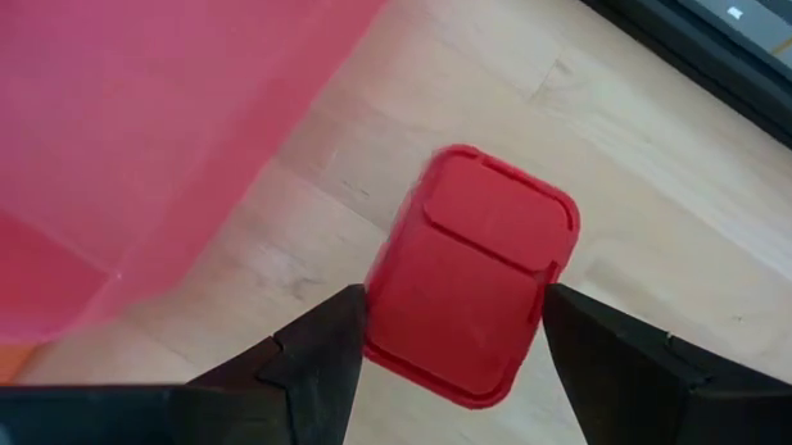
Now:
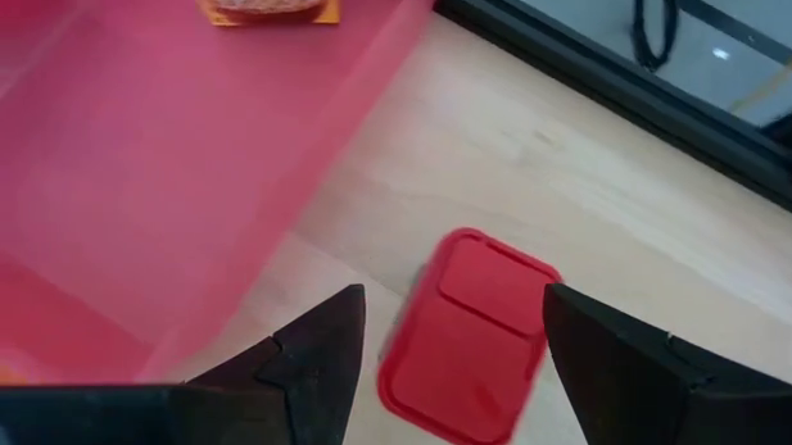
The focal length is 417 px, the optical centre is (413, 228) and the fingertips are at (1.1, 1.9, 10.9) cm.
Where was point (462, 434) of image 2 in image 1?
[453, 385]
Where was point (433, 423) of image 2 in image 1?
[420, 374]
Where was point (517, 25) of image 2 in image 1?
out of view
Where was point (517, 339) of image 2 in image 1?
[521, 275]
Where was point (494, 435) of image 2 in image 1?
[490, 387]
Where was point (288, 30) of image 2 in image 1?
out of view
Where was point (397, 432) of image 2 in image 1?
[380, 384]
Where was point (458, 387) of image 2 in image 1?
[450, 334]
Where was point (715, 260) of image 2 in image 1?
[733, 216]
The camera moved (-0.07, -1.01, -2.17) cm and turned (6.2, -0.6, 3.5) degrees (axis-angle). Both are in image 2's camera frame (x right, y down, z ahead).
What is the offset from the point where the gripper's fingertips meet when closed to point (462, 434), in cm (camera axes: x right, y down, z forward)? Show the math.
In image 1: (453, 385)
Lens distortion: small
With the camera's turn undone = (453, 385) rotated by (-6.2, 0.6, -3.5) degrees = (471, 436)
Shift in x = 471 - 462 = 9 px, too small to triangulate
Depth ~ 12.5 cm
Right of the camera = (x - centre x) * depth / focal length = (462 - 413) * 12.5 / 417 = 1.5 cm
Down from the camera = (y - centre y) * depth / focal length = (434 - 228) * 12.5 / 417 = 6.2 cm
Offset = (right, down, depth) - fingertips = (1.5, 6.2, 12.5) - (1.1, 1.9, 10.9) = (0.4, 4.3, 1.6) cm
Between the fingers? no
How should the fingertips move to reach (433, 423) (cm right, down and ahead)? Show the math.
In image 1: (420, 374)
Lens distortion: small
With the camera's turn undone = (420, 374) rotated by (-6.2, 0.6, -3.5) degrees = (436, 426)
Shift in x = 436 - 433 = 3 px, too small to triangulate
Depth ~ 12.5 cm
Right of the camera = (x - centre x) * depth / focal length = (433 - 413) * 12.5 / 417 = 0.6 cm
Down from the camera = (y - centre y) * depth / focal length = (423 - 228) * 12.5 / 417 = 5.8 cm
Offset = (right, down, depth) - fingertips = (0.6, 5.8, 12.5) - (1.1, 1.9, 10.9) = (-0.5, 3.9, 1.6) cm
Between the fingers? no
